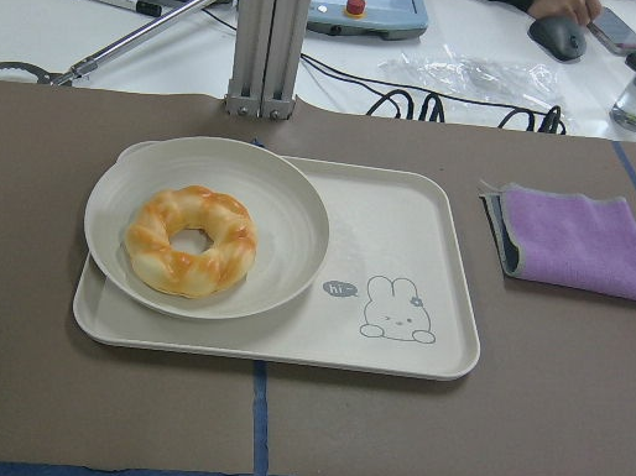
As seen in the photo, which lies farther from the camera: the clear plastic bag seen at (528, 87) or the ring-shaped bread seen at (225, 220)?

I'd go with the clear plastic bag.

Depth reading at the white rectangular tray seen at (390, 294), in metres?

I'd estimate 0.473 meters.

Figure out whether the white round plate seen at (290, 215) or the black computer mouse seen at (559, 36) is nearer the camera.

The white round plate is closer to the camera.

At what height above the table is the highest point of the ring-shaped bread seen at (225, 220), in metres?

Its top is 0.035 meters up.

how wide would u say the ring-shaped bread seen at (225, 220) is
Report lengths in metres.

Somewhere near 0.101 meters.

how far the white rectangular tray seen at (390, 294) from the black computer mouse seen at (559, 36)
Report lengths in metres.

It's about 0.768 meters.

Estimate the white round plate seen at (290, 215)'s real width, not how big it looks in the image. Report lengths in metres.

I'd say 0.196 meters.

